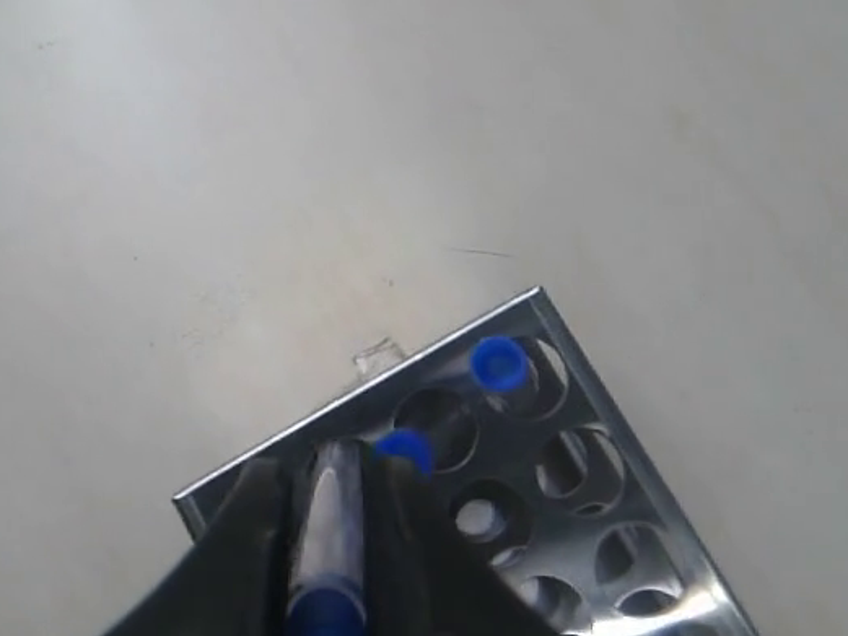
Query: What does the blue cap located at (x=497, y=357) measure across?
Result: about 12 millimetres
